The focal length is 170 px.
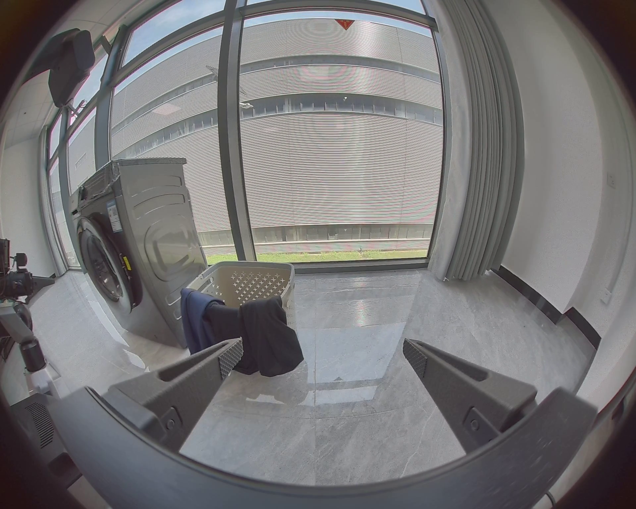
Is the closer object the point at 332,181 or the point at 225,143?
the point at 225,143

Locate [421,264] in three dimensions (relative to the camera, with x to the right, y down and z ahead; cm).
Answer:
(81.7, 7.7, 125.4)

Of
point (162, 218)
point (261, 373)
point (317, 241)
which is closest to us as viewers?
point (261, 373)

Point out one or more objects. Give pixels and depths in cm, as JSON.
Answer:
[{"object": "basket", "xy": [248, 282], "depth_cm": 72.6}]

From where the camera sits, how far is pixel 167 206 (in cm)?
56.3

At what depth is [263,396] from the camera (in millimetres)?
490

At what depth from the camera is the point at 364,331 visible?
0.762 metres

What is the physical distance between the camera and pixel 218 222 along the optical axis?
1150 millimetres

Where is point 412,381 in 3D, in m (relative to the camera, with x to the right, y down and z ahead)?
(0.353, 0.479, 0.507)

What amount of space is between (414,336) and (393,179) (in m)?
0.974

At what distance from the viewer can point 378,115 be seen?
0.886 metres

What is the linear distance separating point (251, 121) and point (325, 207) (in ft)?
2.493

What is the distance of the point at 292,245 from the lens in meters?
1.266

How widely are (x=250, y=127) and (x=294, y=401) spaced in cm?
143.0

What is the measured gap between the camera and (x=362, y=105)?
86.0 cm

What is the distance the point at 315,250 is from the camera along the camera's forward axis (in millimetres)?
1288

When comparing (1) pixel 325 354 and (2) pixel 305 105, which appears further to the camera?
(2) pixel 305 105

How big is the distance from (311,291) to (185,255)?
0.729 metres
